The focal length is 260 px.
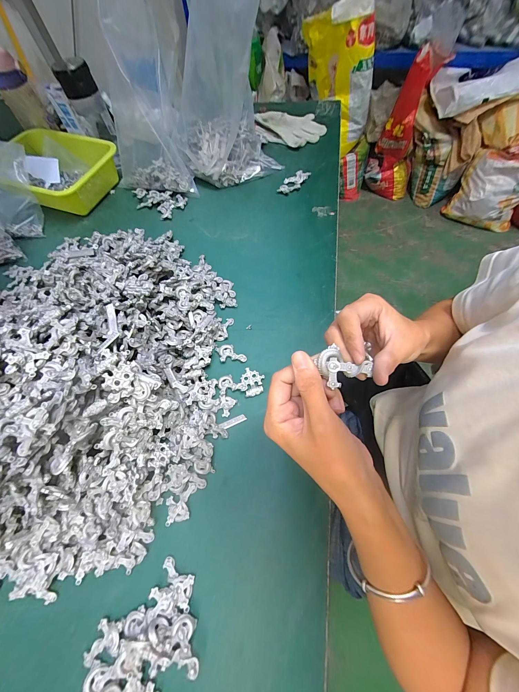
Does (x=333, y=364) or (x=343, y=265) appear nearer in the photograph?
(x=333, y=364)

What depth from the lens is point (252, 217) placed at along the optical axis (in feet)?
1.77

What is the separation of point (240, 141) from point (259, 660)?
84.1 cm

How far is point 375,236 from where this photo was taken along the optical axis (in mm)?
1544

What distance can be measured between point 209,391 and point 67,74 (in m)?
0.72

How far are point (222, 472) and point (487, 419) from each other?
0.28 metres

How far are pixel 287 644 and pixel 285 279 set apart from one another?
475 mm

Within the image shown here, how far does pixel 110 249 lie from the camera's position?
0.49 metres

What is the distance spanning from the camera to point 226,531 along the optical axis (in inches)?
12.00

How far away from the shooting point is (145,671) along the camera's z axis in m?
0.25

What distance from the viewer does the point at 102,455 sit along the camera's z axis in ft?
0.99

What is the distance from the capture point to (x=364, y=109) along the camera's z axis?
4.639ft

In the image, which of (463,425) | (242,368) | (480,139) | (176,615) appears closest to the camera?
(463,425)

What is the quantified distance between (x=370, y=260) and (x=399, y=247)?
20.0 centimetres

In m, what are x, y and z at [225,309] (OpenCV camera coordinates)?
(-0.058, -0.063, 0.443)

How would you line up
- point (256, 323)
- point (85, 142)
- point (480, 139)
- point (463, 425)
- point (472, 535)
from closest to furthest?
point (472, 535)
point (463, 425)
point (256, 323)
point (85, 142)
point (480, 139)

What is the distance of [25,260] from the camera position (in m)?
0.54

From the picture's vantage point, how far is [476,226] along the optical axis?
1.53m

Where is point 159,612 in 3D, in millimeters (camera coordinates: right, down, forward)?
(-106, 282, 272)

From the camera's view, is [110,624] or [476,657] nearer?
[476,657]

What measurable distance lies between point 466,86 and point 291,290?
1.61 metres

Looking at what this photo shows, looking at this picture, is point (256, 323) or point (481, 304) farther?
point (256, 323)

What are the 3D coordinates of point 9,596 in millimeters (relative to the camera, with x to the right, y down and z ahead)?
(-276, 277, 285)
